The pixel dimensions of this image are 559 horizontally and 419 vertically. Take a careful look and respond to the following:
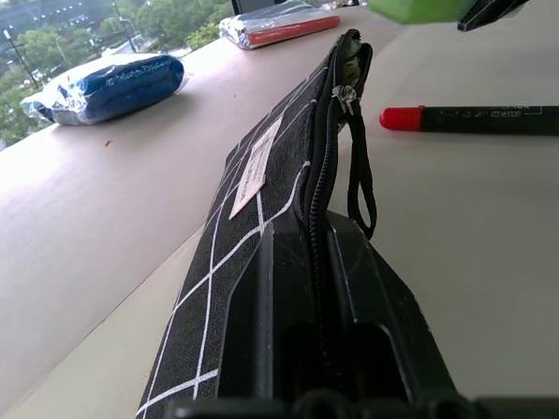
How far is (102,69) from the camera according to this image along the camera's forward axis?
1.335 feet

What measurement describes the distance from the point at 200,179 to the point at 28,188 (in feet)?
0.596

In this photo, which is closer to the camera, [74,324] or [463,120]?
[74,324]

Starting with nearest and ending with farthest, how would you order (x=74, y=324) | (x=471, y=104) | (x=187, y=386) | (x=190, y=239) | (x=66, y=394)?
(x=187, y=386) → (x=66, y=394) → (x=74, y=324) → (x=190, y=239) → (x=471, y=104)

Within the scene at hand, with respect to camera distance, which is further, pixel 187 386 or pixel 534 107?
pixel 534 107

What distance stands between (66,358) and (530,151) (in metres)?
0.289

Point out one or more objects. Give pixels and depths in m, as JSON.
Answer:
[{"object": "marker", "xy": [478, 120], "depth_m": 0.242}]

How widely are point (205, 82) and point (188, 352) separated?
0.414m

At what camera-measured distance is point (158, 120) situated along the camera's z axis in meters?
0.406

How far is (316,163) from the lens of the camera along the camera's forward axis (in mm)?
105

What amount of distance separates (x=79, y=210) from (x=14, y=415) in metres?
0.159

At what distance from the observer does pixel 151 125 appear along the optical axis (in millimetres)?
398

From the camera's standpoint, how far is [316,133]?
116 millimetres

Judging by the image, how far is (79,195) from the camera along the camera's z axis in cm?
30.3

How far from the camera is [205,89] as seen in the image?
45.2cm

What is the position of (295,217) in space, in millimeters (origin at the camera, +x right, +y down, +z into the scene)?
(4, 2, 89)

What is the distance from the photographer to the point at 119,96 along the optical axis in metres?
0.421

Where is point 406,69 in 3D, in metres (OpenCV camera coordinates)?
(0.128, -0.141, 0.367)
